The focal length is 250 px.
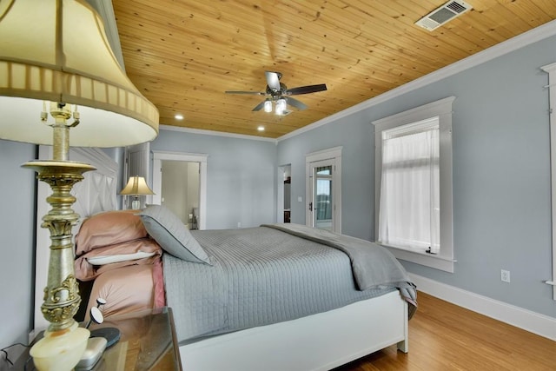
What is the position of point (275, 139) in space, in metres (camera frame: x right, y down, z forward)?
(-0.06, -1.20, 6.48)

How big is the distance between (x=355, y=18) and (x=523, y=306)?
297 cm

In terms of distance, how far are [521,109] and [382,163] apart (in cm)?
156

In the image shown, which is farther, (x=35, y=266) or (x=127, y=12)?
(x=127, y=12)

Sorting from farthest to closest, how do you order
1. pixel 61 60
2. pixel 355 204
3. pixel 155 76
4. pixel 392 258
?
pixel 355 204 > pixel 155 76 > pixel 392 258 > pixel 61 60

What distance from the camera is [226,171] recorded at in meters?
5.84

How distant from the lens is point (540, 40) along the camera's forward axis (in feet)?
7.29

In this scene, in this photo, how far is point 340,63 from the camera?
2.82 meters

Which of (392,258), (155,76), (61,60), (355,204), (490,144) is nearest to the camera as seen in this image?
(61,60)

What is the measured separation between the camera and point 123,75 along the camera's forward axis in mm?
535

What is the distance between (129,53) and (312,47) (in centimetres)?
189

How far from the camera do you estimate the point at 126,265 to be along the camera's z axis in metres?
1.41

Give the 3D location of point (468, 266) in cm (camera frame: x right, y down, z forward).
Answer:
(206, 87, 268)

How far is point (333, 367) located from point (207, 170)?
4699 millimetres

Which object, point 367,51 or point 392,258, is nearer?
point 392,258

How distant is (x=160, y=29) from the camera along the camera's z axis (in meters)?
2.21

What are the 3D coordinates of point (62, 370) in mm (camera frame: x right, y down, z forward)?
(-499, 430, 578)

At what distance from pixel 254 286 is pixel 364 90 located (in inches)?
126

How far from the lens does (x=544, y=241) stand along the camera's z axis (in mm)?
2172

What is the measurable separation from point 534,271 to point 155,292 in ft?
10.1

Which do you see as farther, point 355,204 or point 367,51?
point 355,204

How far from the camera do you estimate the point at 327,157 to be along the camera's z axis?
15.7 feet

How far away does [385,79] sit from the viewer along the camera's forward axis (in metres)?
3.21
